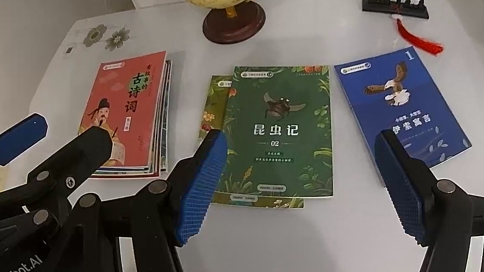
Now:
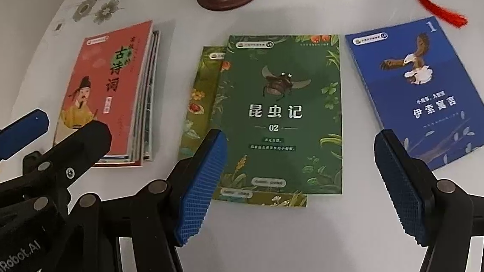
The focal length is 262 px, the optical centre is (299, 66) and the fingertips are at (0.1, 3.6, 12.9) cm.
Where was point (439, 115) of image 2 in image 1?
[416, 131]
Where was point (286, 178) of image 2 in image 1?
[286, 184]
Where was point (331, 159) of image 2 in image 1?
[323, 168]
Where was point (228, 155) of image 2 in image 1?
[236, 166]
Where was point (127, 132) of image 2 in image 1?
[147, 147]
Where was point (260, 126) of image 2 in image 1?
[264, 142]
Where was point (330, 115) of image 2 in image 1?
[322, 132]
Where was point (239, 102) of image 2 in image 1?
[245, 123]
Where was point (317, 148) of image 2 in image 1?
[311, 159]
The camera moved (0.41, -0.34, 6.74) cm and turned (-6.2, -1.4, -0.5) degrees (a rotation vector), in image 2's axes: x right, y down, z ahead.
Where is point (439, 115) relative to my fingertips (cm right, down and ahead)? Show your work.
In image 1: (416, 131)
Lens distortion: too large to triangulate
Estimated depth ≈ 30.9 cm
Right of the camera ≈ 18.7 cm
Down from the camera ≈ 6.6 cm
From the fingertips = (right, down, depth) - fingertips = (18.7, 6.6, 30.9) - (0.1, 3.6, 12.9) = (18.6, 3.0, 18.0) cm
Is that point where the fingertips would close? no
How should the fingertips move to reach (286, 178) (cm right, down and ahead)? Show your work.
In image 1: (286, 184)
Lens distortion: too large to triangulate
Estimated depth ≈ 27.7 cm
Right of the camera ≈ -1.5 cm
Down from the camera ≈ 12.7 cm
From the fingertips = (right, down, depth) - fingertips = (-1.5, 12.7, 27.7) - (0.1, 3.6, 12.9) = (-1.6, 9.1, 14.8) cm
Is that point where the fingertips would close? no
